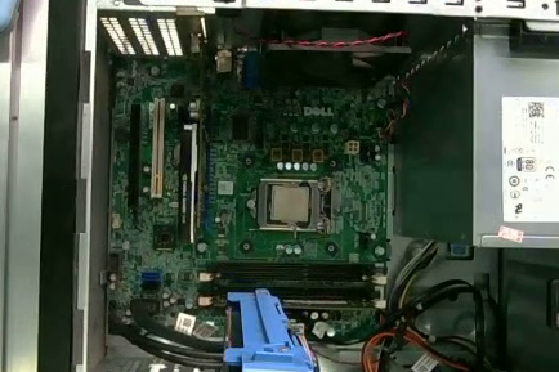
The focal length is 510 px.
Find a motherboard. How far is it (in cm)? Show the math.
Pixel: (251, 182)
Edge pixels: (113, 192), (387, 197)
Span in pixels = sqrt((387 - 113)^2 + (197 - 192)^2) = 274 px
Real span ≈ 24.1 cm
Depth = focal length * real span / span in pixels = 510 * 24.1 / 274 = 44.9 cm
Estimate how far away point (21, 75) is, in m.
0.463
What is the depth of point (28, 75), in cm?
46.4
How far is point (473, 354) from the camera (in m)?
0.444
